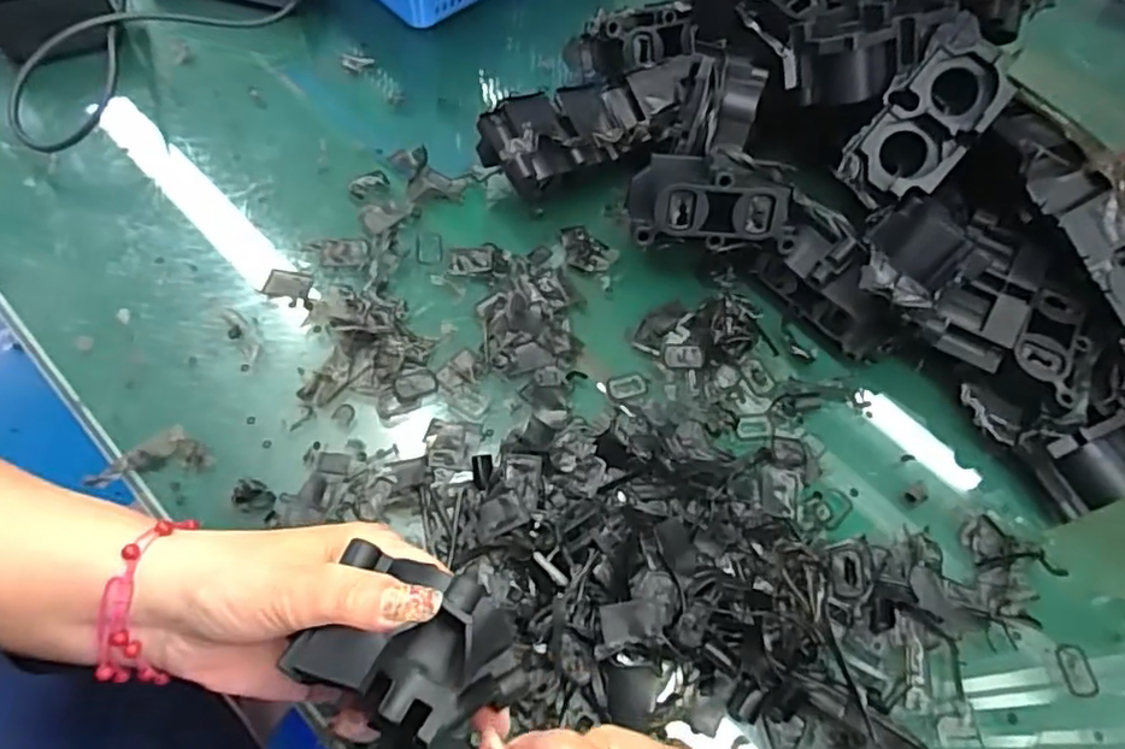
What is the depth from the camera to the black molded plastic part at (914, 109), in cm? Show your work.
Edge pixels: (992, 43), (860, 200)
True size parallel to the image plane ~ 12.6 cm
Size in pixels = sqrt((992 - 860)**2 + (200 - 43)**2) = 205 px
Focal length ~ 710 px
Distance from the camera = focal length * true size / size in pixels = 710 * 12.6 / 205 = 43.6 cm
